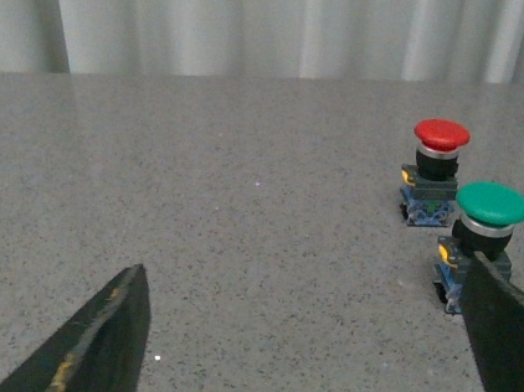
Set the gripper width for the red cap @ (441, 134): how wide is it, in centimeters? My estimate is 3.6 centimeters.
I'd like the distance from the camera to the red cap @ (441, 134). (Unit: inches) Roughly 13.8 inches.
